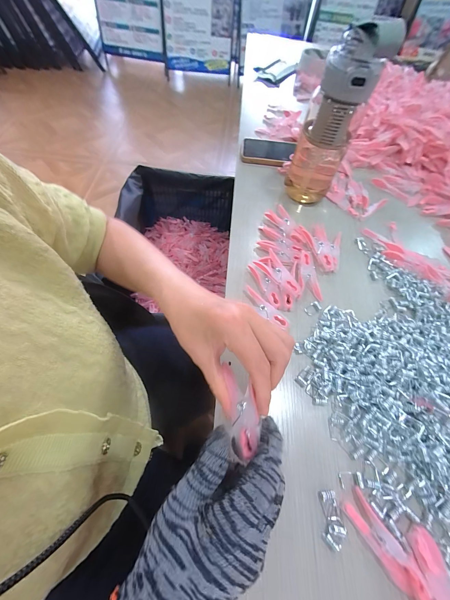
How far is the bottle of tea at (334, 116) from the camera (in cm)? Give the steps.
Opposite edges: (382, 17), (290, 198)
Real size: about 30.8 cm
Size in pixels = sqrt((382 - 290)^2 + (198 - 17)^2) = 203 px
Focal length: about 240 px
Distance from the camera = focal length * real size / size in pixels = 240 * 30.8 / 203 = 36.4 cm
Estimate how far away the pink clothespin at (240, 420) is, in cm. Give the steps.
Opposite edges: (229, 365), (237, 458)
Real size: about 7.9 cm
Size in pixels = sqrt((237 - 229)^2 + (458 - 365)^2) = 93 px
Distance from the camera = focal length * real size / size in pixels = 240 * 7.9 / 93 = 20.4 cm
